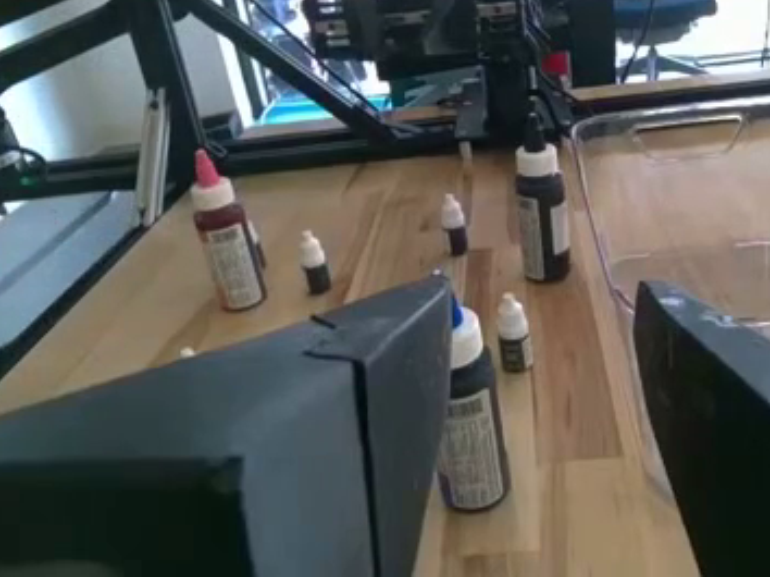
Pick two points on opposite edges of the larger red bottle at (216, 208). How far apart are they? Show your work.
Physical span ≈ 11.9 cm
Edges: (198, 151), (249, 308)
Apparent span = √((249 − 198)² + (308 − 151)²) = 165 px
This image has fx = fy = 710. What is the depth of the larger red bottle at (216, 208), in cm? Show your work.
Depth = focal length × physical span ÷ apparent span = 710 × 11.9 ÷ 165 = 51.2 cm
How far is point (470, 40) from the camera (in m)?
0.596
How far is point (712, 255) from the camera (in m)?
0.514
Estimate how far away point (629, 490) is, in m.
0.329
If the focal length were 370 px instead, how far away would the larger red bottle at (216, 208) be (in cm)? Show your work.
Depth = focal length × physical span ÷ apparent span = 370 × 11.9 ÷ 165 = 26.7 cm
